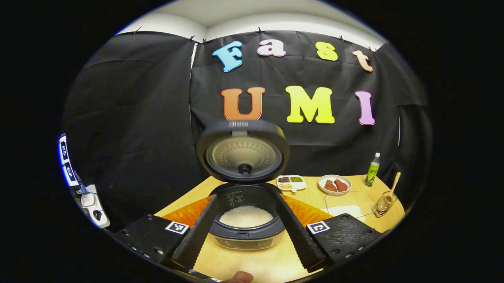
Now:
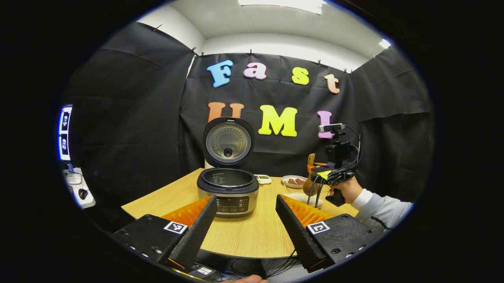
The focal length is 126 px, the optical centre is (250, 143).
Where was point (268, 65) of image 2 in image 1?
[285, 41]
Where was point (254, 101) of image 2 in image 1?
[277, 82]
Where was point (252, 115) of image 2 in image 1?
[277, 99]
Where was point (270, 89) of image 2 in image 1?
[295, 66]
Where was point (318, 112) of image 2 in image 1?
[356, 93]
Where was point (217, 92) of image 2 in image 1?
[229, 77]
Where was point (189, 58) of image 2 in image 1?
[189, 48]
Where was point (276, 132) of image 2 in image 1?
[309, 119]
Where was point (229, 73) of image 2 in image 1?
[240, 54]
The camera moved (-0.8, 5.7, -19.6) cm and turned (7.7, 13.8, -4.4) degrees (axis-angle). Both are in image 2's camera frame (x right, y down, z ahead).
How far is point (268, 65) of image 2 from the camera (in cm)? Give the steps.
Match in image 1: (285, 41)
Lens distortion: too large to triangulate
Estimated depth ≈ 99.7 cm
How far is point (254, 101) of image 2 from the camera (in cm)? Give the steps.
Match in image 1: (277, 82)
Lens distortion: too large to triangulate
Estimated depth ≈ 100.8 cm
